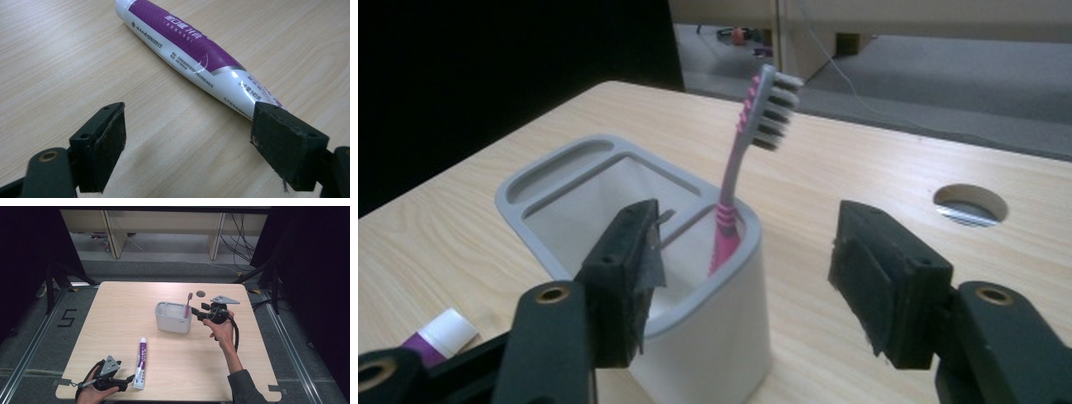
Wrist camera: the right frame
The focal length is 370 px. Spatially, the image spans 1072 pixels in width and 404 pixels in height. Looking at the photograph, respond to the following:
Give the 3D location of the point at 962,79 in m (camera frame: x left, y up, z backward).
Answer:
(-1.124, 0.550, -1.638)

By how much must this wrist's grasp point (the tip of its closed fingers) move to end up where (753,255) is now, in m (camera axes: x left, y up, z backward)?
(-0.006, -0.014, -0.031)

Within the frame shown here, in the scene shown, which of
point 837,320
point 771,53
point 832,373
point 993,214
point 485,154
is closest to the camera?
point 832,373

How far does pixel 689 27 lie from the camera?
277.4cm

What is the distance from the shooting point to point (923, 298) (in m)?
0.069

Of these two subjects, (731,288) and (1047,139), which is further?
(1047,139)

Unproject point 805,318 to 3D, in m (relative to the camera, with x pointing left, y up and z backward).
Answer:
(-0.060, -0.077, -0.240)

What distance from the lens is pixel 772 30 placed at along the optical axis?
156.0 centimetres

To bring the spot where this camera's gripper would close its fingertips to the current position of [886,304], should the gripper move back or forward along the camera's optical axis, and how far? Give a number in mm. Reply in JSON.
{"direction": "back", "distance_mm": 38}

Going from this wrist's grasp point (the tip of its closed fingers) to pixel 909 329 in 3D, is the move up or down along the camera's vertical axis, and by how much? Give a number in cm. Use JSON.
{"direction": "down", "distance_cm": 1.8}

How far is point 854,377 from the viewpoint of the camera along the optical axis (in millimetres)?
208

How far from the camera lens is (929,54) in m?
1.867

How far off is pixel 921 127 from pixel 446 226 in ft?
5.089

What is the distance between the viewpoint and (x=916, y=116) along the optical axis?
1487 mm

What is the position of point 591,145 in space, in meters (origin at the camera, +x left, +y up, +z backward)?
(0.077, 0.035, -0.229)

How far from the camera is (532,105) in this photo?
0.773 meters

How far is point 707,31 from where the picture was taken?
264.9 cm

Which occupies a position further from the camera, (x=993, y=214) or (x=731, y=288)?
(x=993, y=214)

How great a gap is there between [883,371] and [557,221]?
203 millimetres

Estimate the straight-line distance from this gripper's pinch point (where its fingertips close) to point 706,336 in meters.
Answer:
0.057

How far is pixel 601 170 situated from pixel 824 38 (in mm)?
1893

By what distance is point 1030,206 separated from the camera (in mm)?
279

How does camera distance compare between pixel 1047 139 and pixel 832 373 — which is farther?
pixel 1047 139

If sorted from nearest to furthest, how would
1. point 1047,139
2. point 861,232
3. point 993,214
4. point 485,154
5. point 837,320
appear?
point 861,232
point 837,320
point 993,214
point 485,154
point 1047,139

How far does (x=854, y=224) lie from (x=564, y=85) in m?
0.881

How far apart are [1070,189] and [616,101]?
0.508 meters

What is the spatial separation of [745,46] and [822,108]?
947mm
